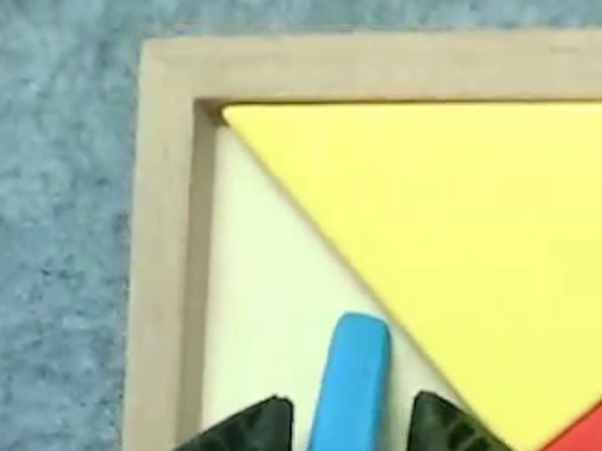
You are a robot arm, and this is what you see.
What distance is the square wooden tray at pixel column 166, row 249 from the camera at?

5.3 inches

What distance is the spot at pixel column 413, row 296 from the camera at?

4.7 inches

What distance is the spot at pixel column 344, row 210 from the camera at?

4.8 inches

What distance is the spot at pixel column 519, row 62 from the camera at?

4.5 inches

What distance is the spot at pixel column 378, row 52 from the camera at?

4.8 inches

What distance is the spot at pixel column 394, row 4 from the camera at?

5.1 inches

